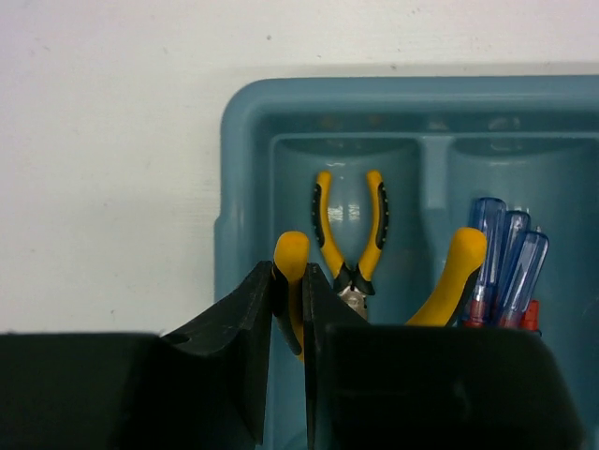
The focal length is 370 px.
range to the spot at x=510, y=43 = 0.284 metres
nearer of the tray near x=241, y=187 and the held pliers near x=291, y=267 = the held pliers
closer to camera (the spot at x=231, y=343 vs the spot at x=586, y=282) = the spot at x=231, y=343
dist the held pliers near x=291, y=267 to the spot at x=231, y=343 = 0.063 metres
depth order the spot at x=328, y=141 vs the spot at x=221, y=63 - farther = the spot at x=221, y=63
